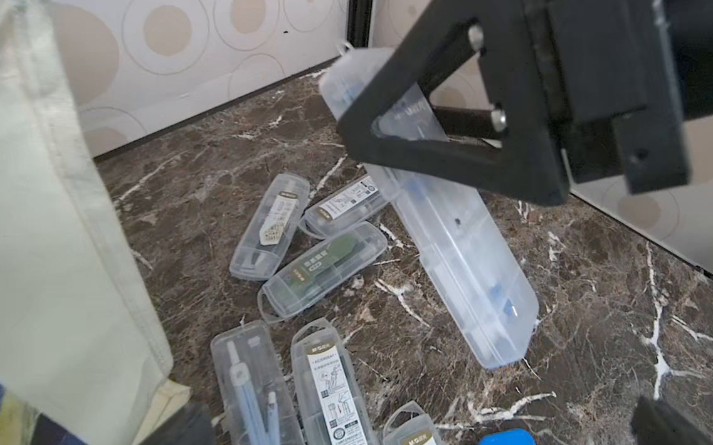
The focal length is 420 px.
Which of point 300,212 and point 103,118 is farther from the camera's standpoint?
point 103,118

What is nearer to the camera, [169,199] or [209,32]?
[169,199]

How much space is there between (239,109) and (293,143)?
0.098 m

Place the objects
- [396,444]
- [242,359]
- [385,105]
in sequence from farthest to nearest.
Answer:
[242,359] > [396,444] > [385,105]

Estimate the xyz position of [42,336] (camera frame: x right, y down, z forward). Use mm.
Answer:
(-128, 43, 203)

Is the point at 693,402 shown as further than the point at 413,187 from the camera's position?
Yes

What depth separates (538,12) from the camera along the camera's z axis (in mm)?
88

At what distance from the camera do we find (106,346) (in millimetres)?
244

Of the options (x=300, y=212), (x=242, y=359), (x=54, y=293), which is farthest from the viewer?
(x=300, y=212)

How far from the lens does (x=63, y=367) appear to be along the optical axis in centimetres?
22.0

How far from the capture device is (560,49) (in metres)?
0.086

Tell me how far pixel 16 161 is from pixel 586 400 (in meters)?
0.421

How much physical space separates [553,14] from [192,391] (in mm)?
366

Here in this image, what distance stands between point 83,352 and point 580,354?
1.282 feet

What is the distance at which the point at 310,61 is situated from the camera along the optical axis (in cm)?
72.5

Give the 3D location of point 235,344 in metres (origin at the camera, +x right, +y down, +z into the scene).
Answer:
(-0.095, 0.092, 0.376)

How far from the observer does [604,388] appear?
375mm

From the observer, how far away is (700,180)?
48.4 centimetres

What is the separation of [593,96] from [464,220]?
79 millimetres

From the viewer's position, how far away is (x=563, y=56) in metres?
0.086

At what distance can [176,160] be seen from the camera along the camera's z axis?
20.90 inches

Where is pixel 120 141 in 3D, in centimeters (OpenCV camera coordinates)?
(-28.3, -9.6, 56.4)

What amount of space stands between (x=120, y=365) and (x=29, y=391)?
0.178 ft
